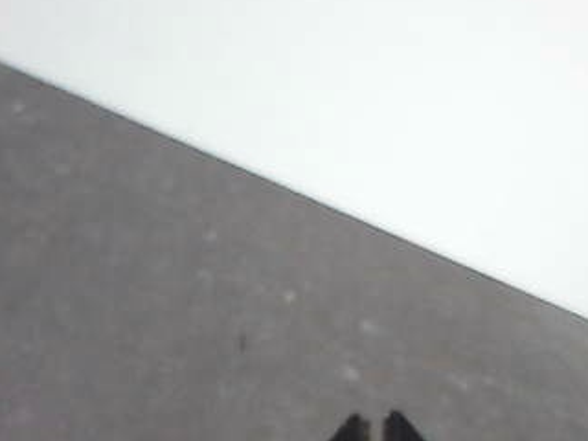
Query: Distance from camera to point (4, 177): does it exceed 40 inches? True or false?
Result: False
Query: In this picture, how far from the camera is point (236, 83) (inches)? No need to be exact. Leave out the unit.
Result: 29
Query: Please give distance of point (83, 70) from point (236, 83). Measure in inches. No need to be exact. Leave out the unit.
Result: 5
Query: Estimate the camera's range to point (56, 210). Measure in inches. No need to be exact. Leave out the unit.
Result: 22
